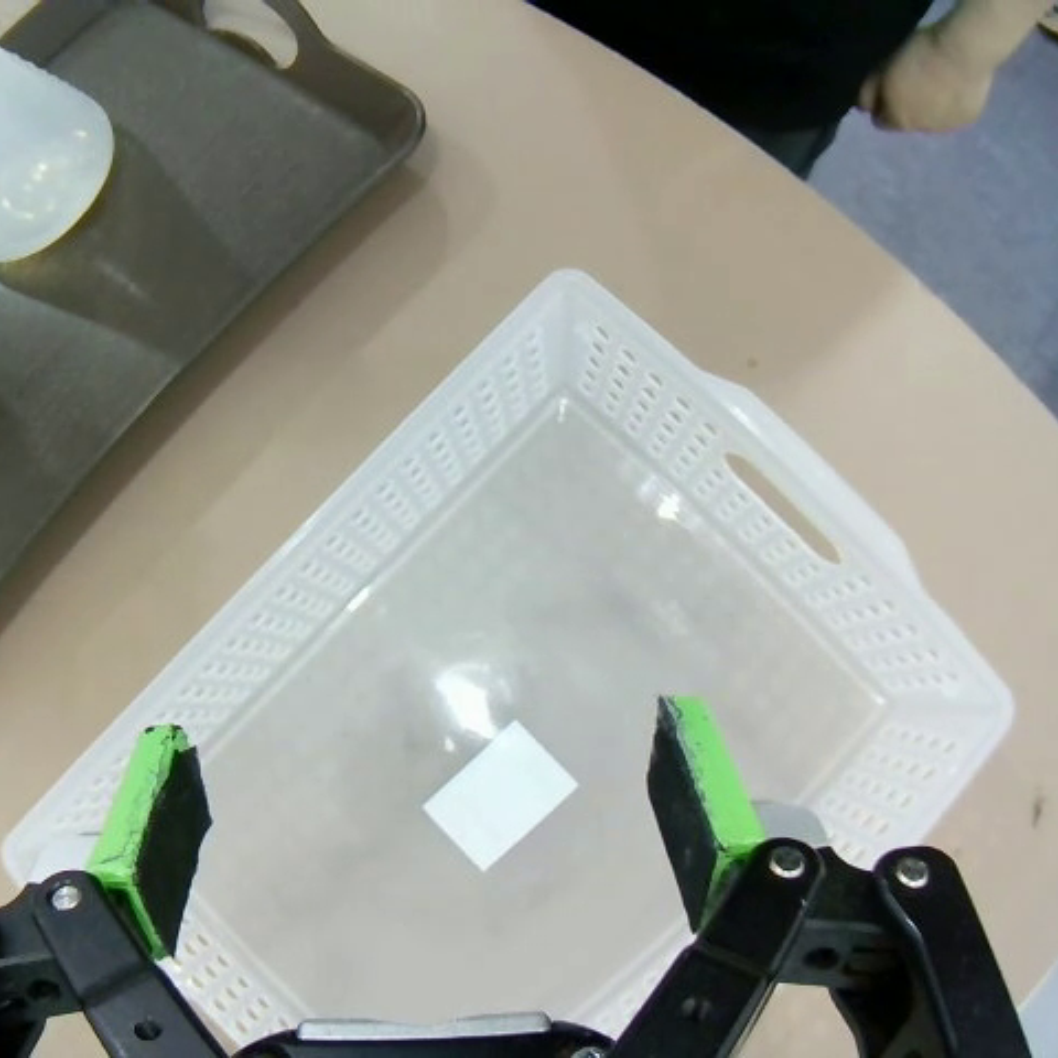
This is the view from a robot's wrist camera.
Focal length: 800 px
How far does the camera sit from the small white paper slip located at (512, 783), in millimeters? 300 mm
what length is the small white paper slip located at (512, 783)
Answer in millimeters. 52 mm
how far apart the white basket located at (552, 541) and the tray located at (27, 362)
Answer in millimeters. 265 mm
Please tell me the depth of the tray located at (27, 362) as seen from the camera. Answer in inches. 14.0 in
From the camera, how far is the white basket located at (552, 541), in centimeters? 30.9 cm
